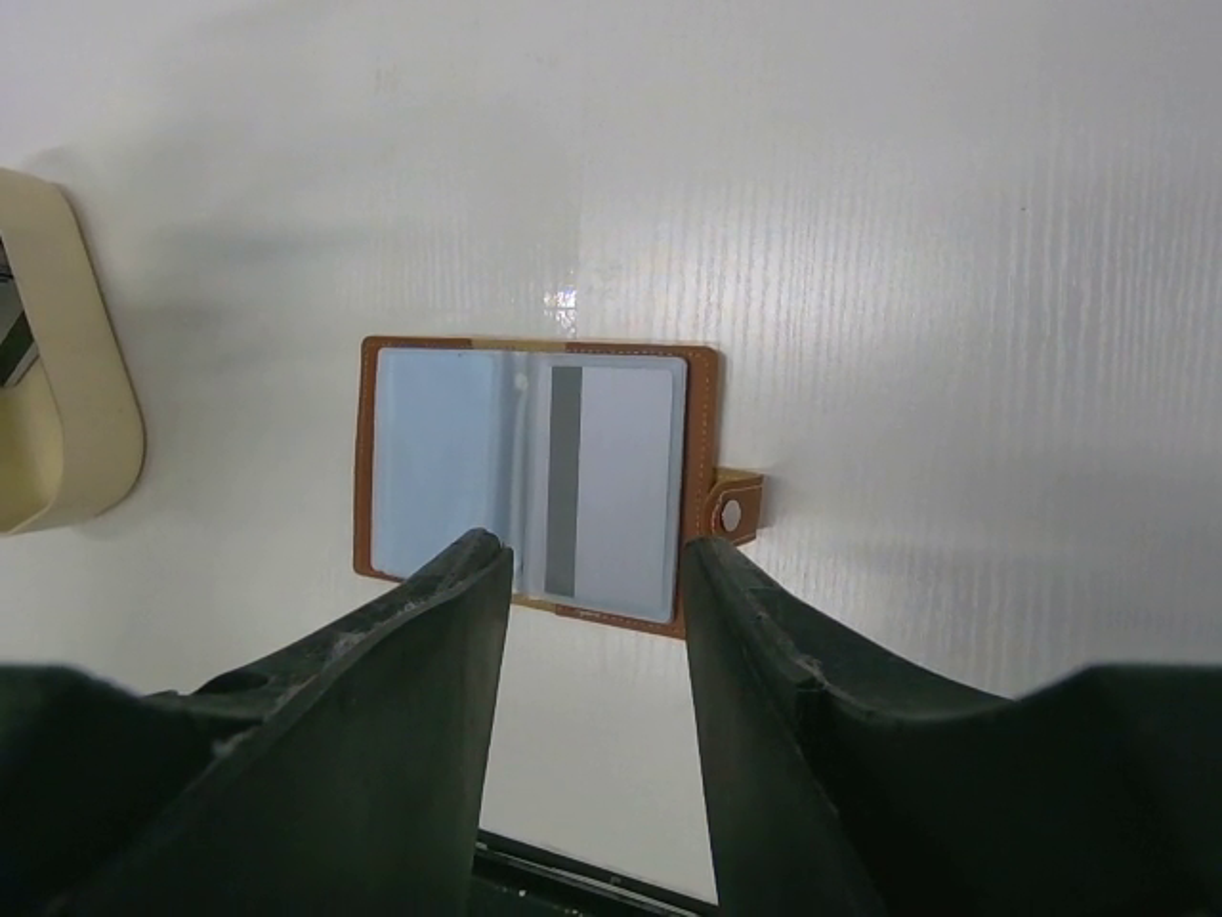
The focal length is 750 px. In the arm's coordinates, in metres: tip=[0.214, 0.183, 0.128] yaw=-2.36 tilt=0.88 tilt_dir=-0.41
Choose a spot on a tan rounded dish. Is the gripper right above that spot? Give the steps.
Tan rounded dish: at (69, 415)
Spot straight below the gripper: (739, 486)
Error right in the image ≈ -0.306 m
Error up in the image ≈ 0.021 m
Image right, in the arm's axes = (cos(yaw), sin(yaw)) = (cos(-2.36), sin(-2.36)) = (-0.710, -0.704)
Image up, in the arm's axes = (-sin(yaw), cos(yaw)) = (0.704, -0.710)
Move = error right · image right + error up · image up = -0.306 · (-0.710, -0.704) + 0.021 · (0.704, -0.710) = (0.232, 0.201) m
New position = tip + move = (0.214, 0.183) + (0.232, 0.201) = (0.446, 0.384) m
Length of the move = √(0.232² + 0.201²) = 0.307 m
Lined up (within 0.02 m)? 0.307 ≥ 0.02, so no
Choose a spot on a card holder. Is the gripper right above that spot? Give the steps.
Card holder: at (566, 447)
Spot straight below the gripper: (739, 486)
Error right in the image ≈ -0.067 m
Error up in the image ≈ 0.011 m
Image right, in the arm's axes = (cos(yaw), sin(yaw)) = (cos(-2.36), sin(-2.36)) = (-0.710, -0.704)
Image up, in the arm's axes = (-sin(yaw), cos(yaw)) = (0.704, -0.710)
Move = error right · image right + error up · image up = -0.067 · (-0.710, -0.704) + 0.011 · (0.704, -0.710) = (0.055, 0.039) m
New position = tip + move = (0.214, 0.183) + (0.055, 0.039) = (0.269, 0.222) m
Length of the move = √(0.055² + 0.039²) = 0.067 m
Lined up (within 0.02 m)? 0.067 ≥ 0.02, so no
